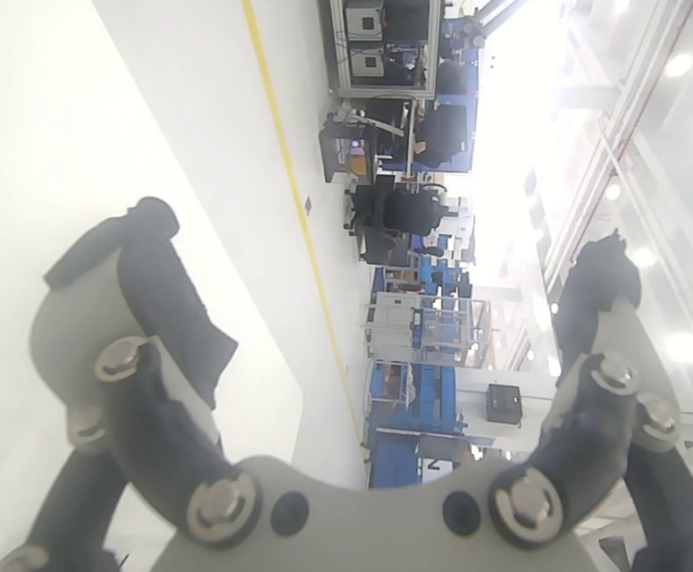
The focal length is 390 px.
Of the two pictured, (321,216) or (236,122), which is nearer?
(236,122)

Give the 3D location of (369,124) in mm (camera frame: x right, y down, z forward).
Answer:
(208, -1386, 3180)

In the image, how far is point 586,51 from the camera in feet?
25.663

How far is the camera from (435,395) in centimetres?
762.6

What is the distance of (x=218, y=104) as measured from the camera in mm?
1716

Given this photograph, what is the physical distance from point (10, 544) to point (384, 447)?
8135 millimetres

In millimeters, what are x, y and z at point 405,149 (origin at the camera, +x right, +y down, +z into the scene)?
(568, -1290, 3493)

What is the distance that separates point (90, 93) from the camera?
0.306 metres

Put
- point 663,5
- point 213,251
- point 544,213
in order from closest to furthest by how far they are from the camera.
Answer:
point 213,251 → point 663,5 → point 544,213

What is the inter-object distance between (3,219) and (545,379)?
8.657 meters

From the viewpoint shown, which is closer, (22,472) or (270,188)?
(22,472)

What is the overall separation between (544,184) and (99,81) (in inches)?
398.49

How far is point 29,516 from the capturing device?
0.328 metres

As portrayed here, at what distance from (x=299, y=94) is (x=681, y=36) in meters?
8.397

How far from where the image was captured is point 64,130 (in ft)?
0.959

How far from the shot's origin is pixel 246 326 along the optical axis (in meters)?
0.635

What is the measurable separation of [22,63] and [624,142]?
10087mm

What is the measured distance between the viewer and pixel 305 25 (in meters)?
2.541

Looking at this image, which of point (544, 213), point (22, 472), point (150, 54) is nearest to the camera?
point (22, 472)

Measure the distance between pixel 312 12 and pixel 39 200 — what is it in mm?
3036

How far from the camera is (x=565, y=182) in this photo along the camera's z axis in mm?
8816

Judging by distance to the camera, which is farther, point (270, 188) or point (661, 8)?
point (661, 8)

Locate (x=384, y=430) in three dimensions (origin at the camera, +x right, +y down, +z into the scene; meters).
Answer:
(0.782, 2.552, 7.811)
